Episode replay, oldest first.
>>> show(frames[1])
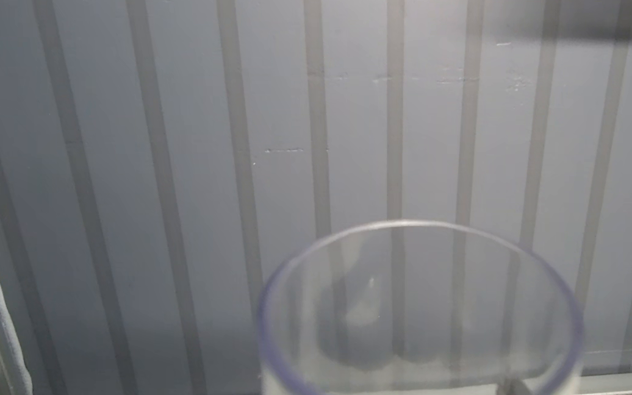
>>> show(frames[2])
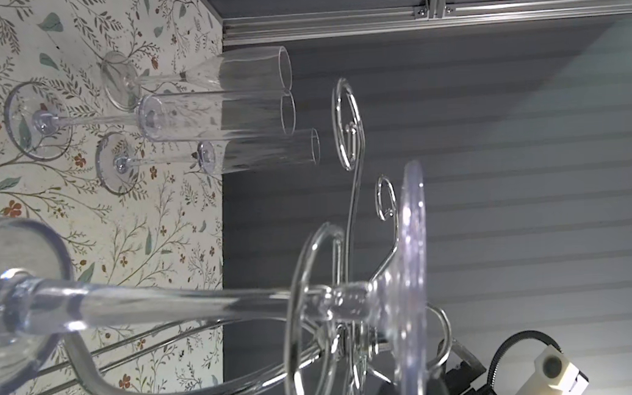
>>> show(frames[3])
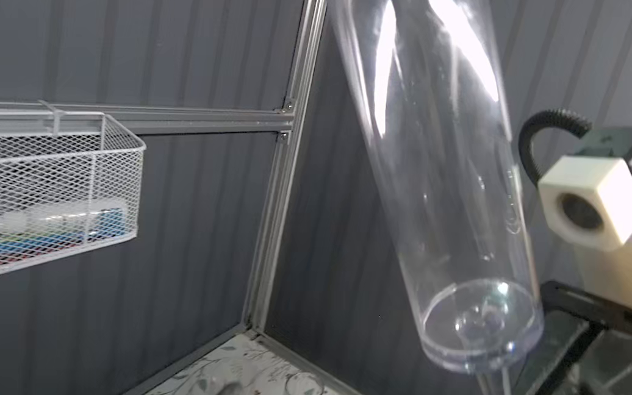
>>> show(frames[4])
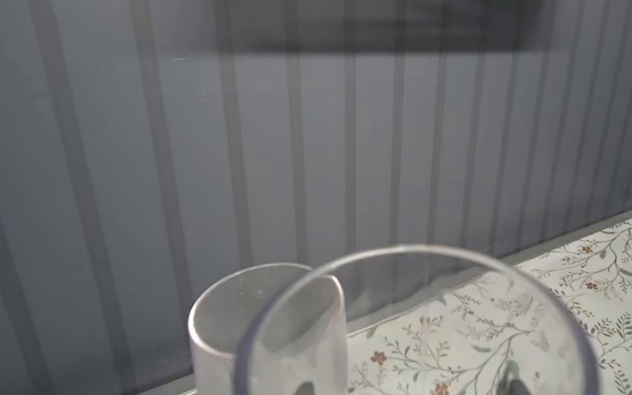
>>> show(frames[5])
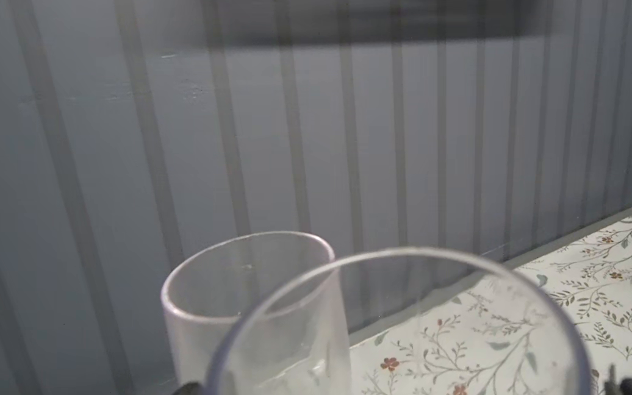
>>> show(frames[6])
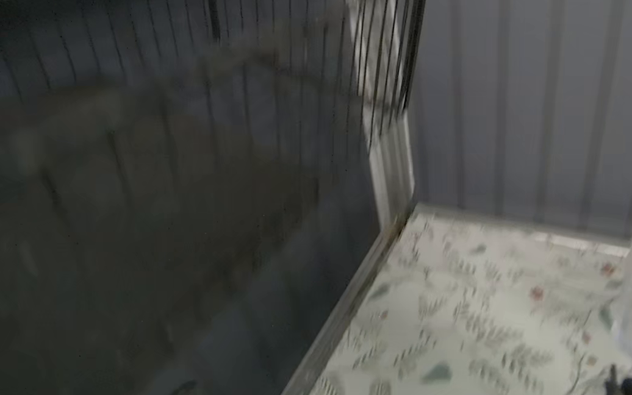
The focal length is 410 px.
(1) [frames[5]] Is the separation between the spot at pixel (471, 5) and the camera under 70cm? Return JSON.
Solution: {"estimate": true}
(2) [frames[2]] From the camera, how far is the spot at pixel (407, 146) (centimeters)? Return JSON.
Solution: {"estimate_cm": 84.2}
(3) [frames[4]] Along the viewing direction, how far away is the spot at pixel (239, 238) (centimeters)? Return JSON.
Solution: {"estimate_cm": 43.0}
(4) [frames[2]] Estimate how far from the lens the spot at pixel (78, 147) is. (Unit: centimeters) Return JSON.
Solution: {"estimate_cm": 51.3}
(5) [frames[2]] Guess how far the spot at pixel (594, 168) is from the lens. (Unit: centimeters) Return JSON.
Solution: {"estimate_cm": 74.6}
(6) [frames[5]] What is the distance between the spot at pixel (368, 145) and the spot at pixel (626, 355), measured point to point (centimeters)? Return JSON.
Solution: {"estimate_cm": 31.2}
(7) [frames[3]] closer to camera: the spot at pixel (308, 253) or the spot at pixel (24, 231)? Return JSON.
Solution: {"estimate": "spot at pixel (24, 231)"}
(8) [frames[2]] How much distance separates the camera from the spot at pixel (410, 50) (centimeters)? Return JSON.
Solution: {"estimate_cm": 86.6}
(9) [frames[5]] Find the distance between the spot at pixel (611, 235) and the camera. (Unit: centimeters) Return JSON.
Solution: {"estimate_cm": 52.2}
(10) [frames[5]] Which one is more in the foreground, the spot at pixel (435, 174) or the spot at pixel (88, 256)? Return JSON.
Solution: {"estimate": "spot at pixel (88, 256)"}
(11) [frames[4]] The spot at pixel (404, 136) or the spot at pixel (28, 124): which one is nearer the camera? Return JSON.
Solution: {"estimate": "spot at pixel (28, 124)"}
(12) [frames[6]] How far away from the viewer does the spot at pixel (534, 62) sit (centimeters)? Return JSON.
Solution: {"estimate_cm": 41.9}
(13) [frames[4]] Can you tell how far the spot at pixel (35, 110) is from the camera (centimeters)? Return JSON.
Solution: {"estimate_cm": 34.1}
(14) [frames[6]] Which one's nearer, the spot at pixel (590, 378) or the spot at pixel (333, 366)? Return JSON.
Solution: {"estimate": "spot at pixel (590, 378)"}
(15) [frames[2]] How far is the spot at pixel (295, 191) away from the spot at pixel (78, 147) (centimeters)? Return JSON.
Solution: {"estimate_cm": 43.2}
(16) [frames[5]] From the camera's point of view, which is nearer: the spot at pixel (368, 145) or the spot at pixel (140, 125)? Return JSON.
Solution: {"estimate": "spot at pixel (140, 125)"}
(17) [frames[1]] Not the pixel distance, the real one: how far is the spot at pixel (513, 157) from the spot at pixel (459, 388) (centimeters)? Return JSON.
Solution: {"estimate_cm": 24.9}
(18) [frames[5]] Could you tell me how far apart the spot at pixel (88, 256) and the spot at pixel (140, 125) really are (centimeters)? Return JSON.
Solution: {"estimate_cm": 10.4}
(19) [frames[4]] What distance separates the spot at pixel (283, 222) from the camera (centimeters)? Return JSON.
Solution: {"estimate_cm": 43.9}
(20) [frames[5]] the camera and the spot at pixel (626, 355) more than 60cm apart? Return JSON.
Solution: {"estimate": false}
